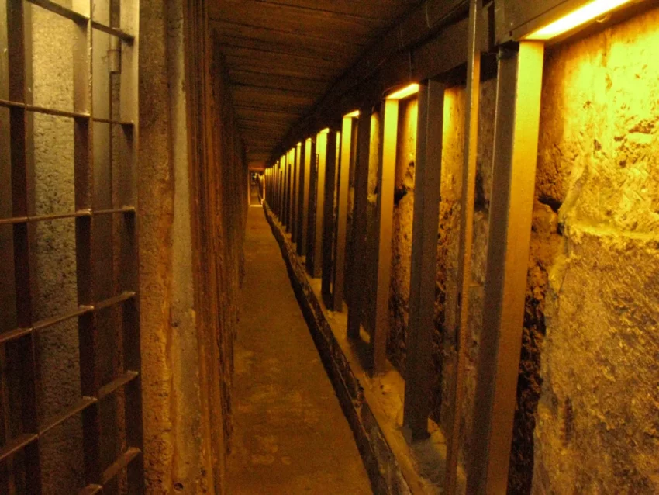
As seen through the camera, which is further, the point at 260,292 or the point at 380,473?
the point at 260,292

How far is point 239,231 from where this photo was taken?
8352 millimetres

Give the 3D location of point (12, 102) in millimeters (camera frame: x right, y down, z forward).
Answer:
(-909, -417, 1462)

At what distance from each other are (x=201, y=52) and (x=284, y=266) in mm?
8212

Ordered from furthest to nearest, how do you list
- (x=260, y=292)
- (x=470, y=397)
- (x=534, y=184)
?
(x=260, y=292)
(x=470, y=397)
(x=534, y=184)

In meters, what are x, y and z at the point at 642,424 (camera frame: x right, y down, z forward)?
(0.92, 0.52, 1.50)

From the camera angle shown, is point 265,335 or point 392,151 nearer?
point 392,151

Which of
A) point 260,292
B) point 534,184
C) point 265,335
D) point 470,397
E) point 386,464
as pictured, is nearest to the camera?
point 534,184

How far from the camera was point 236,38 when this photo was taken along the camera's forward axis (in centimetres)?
364

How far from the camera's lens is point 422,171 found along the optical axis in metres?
2.98

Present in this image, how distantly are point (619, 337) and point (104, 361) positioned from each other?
194 centimetres

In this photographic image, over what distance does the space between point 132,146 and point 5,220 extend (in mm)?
670

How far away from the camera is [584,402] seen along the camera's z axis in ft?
5.78

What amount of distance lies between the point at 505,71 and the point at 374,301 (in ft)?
7.09

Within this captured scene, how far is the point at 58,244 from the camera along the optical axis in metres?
2.06

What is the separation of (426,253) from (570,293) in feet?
3.82

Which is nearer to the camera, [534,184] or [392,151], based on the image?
[534,184]

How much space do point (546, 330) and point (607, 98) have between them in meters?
0.88

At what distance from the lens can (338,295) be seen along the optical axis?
5.66 m

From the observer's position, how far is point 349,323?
4793mm

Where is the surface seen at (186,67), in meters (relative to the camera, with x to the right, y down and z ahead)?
(-0.62, -0.79, 2.22)

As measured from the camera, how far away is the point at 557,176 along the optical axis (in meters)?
1.99

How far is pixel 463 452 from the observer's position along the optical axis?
273cm
